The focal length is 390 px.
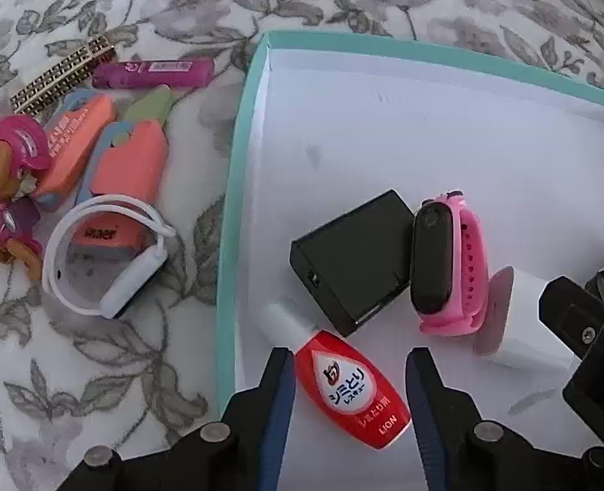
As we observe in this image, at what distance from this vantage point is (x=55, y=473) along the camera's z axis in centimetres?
14.3

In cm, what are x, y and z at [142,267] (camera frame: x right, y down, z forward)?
(-6.5, 0.8, 15.0)

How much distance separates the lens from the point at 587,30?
27.7 cm

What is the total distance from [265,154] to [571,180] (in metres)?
0.191

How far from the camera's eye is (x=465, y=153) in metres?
0.206

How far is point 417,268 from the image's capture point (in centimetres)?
14.5

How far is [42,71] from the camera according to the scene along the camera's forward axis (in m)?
0.224

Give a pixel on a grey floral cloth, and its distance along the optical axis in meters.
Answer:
(29, 363), 0.161 meters

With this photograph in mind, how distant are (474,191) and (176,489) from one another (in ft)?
0.643

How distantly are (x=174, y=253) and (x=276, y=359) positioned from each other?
9.5 cm

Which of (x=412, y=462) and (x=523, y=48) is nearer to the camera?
(x=412, y=462)

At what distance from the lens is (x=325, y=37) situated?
0.647 feet

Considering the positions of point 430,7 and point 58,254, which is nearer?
point 58,254

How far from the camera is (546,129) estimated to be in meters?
0.217

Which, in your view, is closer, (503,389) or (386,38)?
(503,389)

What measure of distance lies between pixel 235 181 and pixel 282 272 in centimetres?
4.7

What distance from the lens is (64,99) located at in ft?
0.702

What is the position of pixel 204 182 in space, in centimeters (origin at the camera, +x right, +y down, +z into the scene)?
(-5.1, -3.2, 19.6)

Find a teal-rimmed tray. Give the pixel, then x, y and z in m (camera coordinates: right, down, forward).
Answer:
[240,177], at (-0.027, -0.029, 0.168)
